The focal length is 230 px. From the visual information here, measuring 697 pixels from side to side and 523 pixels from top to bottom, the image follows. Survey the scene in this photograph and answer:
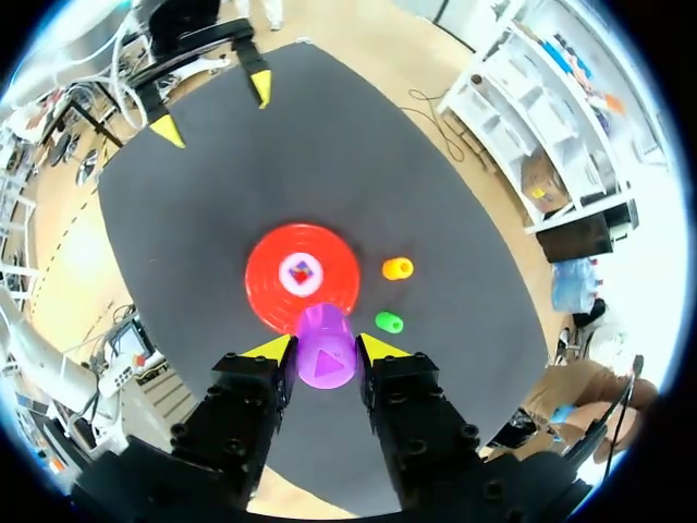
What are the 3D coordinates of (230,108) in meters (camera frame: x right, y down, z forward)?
(-0.220, -0.307, 0.377)

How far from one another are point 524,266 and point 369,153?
5.158 ft

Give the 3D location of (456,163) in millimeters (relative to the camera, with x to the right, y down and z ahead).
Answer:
(801, -595, 1281)

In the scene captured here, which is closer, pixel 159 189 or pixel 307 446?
pixel 307 446

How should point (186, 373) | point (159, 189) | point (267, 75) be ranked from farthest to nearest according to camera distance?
1. point (159, 189)
2. point (186, 373)
3. point (267, 75)

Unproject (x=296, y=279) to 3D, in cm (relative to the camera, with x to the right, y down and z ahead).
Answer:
(-5.4, 3.5, 32.2)

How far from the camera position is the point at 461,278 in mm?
388

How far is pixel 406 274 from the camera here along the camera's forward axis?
32.0cm

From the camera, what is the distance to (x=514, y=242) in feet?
4.110

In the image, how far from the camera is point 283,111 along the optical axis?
389mm

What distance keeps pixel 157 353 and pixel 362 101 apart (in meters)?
1.096

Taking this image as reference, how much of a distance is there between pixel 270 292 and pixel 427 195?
32.4cm

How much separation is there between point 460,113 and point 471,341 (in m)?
1.509

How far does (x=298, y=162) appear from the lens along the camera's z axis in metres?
0.377

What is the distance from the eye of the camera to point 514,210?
1.286 m

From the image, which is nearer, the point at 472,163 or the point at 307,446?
the point at 307,446

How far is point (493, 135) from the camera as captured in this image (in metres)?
1.101

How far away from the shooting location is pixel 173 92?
1190 millimetres

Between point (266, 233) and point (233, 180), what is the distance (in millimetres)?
117

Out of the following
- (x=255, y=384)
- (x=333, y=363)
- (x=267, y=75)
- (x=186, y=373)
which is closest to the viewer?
(x=255, y=384)

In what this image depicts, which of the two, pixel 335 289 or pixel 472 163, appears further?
pixel 472 163

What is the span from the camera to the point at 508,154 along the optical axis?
3.540 feet

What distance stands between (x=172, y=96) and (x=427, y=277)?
7.061ft
